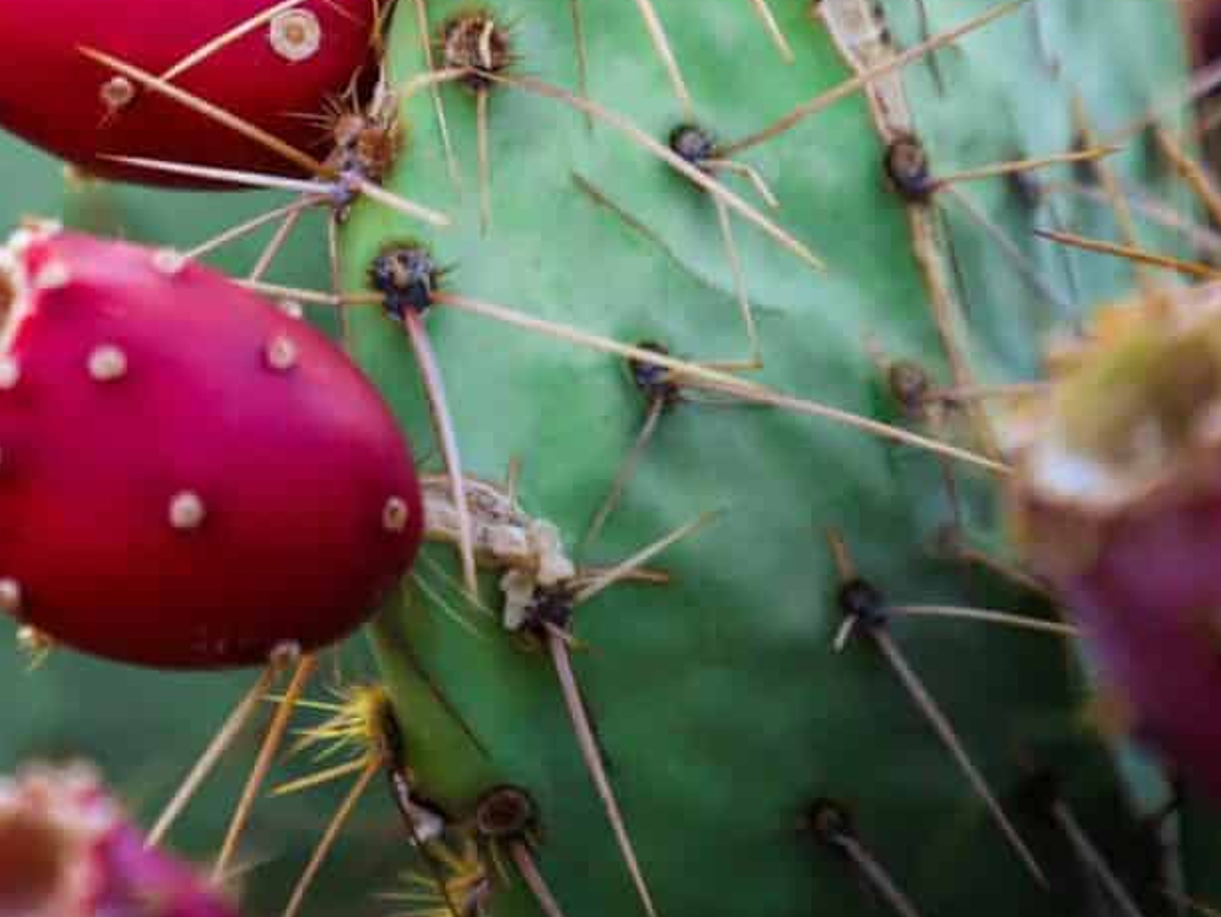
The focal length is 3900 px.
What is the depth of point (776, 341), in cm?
38.7
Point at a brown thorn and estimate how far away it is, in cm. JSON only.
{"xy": [722, 380], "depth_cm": 37.5}
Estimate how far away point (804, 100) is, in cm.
39.4
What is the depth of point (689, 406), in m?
0.38
